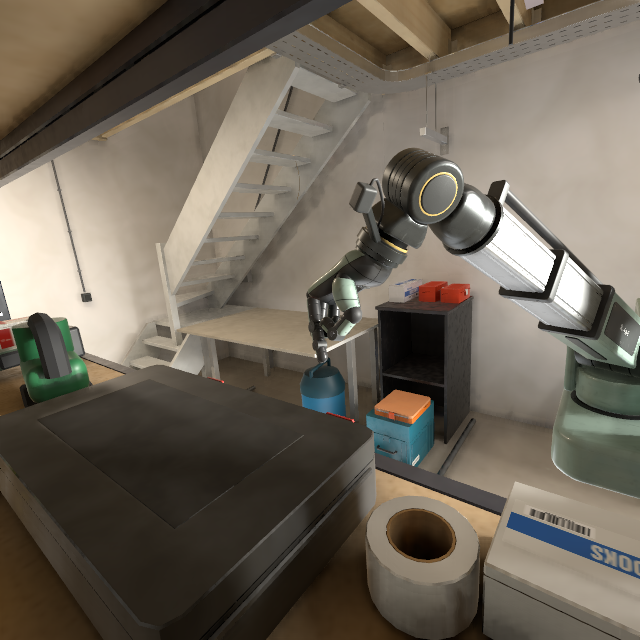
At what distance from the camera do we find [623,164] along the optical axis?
80.85 inches

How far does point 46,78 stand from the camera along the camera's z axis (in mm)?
538

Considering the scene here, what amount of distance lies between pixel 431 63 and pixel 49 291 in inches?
135.32

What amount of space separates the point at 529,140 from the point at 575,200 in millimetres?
473

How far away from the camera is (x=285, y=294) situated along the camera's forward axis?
3.900m

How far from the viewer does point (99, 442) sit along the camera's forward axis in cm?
32.0

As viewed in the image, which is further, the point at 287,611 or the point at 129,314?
the point at 129,314

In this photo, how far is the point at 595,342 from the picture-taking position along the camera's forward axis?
63.7cm

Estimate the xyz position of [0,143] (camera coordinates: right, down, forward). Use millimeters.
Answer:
(-718, -397, 817)

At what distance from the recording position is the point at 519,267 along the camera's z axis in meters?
0.492

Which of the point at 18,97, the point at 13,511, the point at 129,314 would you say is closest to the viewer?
the point at 13,511

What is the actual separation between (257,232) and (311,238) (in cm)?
56.2

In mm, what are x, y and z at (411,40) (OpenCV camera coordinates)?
(507, -1550, 2016)

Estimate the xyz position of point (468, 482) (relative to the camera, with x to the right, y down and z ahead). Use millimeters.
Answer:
(868, 950, 2126)

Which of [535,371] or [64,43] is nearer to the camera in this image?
[64,43]

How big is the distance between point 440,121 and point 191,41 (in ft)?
8.704

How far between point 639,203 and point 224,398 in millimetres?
2632

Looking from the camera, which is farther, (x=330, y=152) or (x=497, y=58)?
(x=330, y=152)

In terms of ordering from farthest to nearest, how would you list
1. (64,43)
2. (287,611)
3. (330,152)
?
(330,152)
(64,43)
(287,611)

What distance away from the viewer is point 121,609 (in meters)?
0.176

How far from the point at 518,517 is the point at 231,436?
219 mm

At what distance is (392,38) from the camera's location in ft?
7.937

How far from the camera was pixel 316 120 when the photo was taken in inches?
115.71
